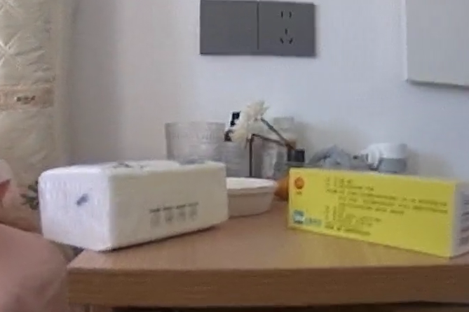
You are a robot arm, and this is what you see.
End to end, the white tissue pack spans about 0.16m.
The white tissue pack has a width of 0.06m.
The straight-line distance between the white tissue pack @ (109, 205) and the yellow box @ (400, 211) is 0.21m.
